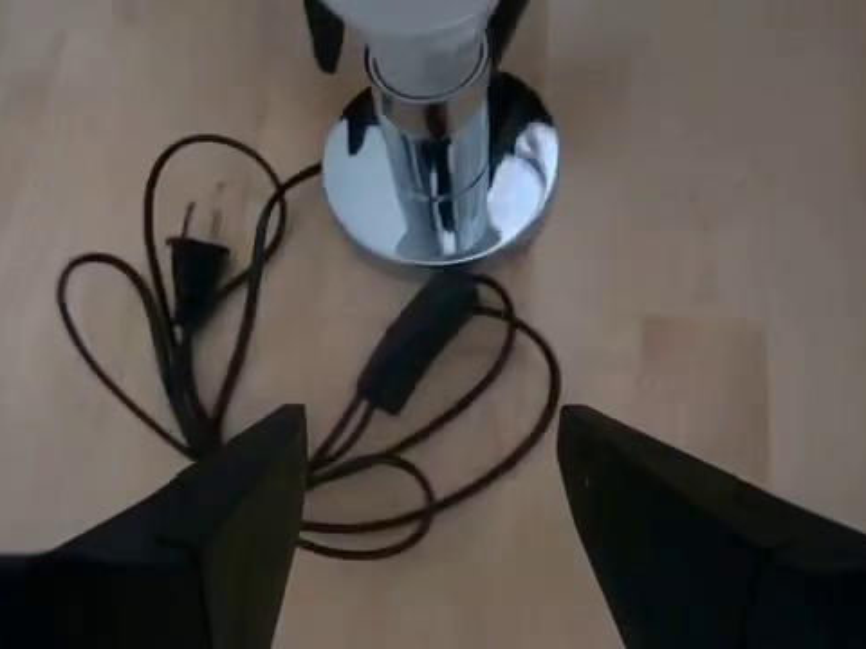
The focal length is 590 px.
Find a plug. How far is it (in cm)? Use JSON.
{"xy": [201, 255], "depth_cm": 26.4}
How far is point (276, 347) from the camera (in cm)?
25.7
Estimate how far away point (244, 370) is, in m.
0.257
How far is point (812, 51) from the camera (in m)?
0.251
